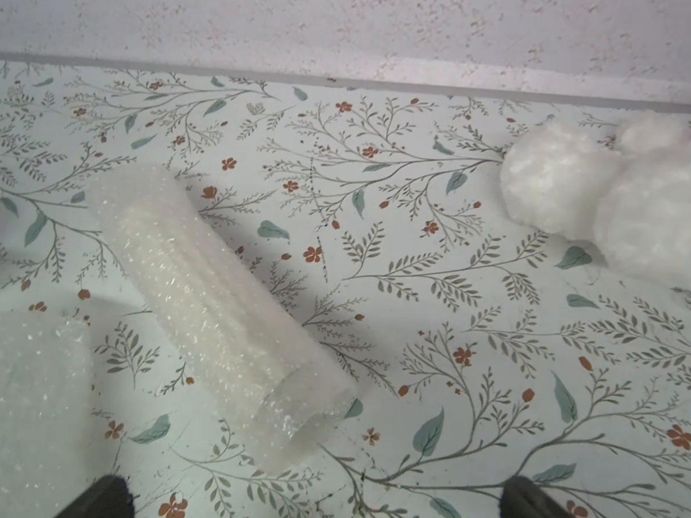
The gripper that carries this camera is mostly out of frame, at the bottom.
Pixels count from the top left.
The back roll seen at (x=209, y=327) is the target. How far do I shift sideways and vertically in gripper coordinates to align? Move 6.7 cm left and 4.1 cm down.
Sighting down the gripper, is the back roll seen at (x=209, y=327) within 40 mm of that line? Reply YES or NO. NO
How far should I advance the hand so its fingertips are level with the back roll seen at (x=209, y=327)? Around 13.8 cm forward.
